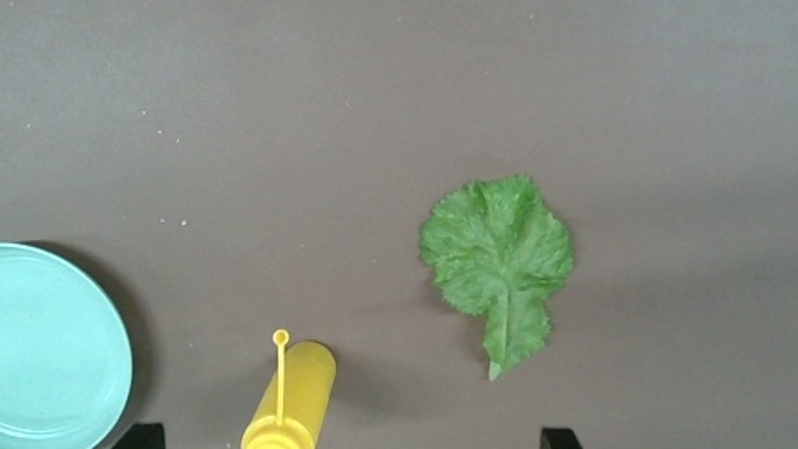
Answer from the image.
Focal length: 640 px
If the arm on the image's left takes whichever of the two is further left, which does it take, the yellow squeeze bottle seen at column 282, row 434 or the lettuce leaf seen at column 499, row 252? The yellow squeeze bottle.
If the lettuce leaf seen at column 499, row 252's image x-coordinate (increasing rightward) were mistakenly reported using the yellow squeeze bottle seen at column 282, row 434's, would the value be too small or too large? Too small.
